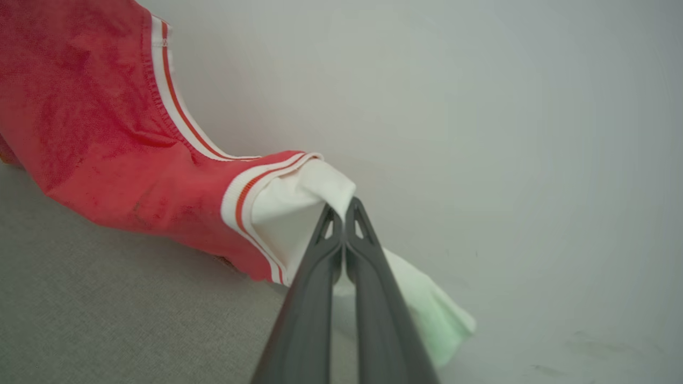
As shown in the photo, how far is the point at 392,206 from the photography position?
0.338m

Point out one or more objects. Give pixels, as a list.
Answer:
- garment (94, 122)
- shirt (191, 189)

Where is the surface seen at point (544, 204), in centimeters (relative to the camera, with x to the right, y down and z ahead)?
(21.9, 1.4, 27.7)

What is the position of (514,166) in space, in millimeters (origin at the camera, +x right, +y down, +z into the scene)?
(178, -26, 266)

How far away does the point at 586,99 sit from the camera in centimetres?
21.6

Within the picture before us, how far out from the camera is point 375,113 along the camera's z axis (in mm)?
279

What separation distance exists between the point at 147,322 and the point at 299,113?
10.09 inches

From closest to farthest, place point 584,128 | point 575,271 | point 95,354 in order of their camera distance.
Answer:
point 95,354, point 584,128, point 575,271

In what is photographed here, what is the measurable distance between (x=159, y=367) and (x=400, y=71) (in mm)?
338

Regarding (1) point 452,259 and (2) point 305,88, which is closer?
(2) point 305,88

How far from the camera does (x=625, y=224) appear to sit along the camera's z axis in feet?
0.859

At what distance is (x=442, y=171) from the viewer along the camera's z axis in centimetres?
29.3

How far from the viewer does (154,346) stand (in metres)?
0.216

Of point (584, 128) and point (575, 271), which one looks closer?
point (584, 128)

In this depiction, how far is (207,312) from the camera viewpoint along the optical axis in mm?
255

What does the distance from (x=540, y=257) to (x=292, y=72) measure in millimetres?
365

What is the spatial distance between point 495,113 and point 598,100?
0.082 meters

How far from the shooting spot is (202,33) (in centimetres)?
28.7
